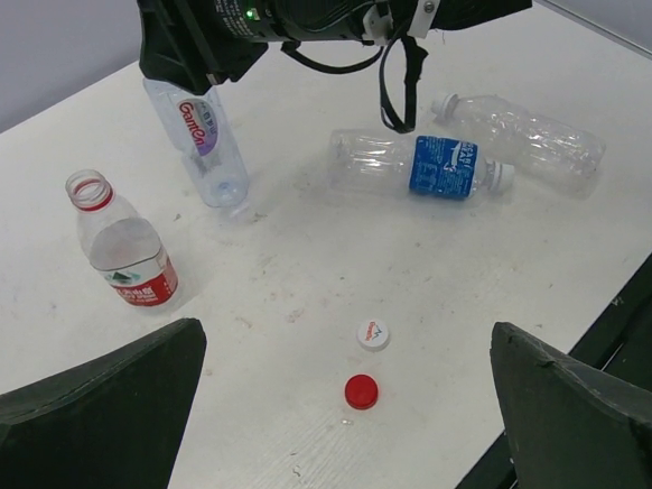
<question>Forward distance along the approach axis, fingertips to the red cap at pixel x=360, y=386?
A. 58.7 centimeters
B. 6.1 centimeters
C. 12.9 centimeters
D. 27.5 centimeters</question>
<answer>C</answer>
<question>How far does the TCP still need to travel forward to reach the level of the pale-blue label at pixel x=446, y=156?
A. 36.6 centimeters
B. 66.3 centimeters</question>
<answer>A</answer>
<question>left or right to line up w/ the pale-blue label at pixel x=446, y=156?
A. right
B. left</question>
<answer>A</answer>
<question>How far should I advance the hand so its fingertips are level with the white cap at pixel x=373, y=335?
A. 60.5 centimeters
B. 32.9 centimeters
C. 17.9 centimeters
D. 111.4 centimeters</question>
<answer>C</answer>
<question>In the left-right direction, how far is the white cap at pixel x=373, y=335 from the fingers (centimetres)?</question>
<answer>1.4 centimeters right.</answer>
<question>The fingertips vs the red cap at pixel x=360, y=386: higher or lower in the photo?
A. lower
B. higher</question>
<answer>B</answer>
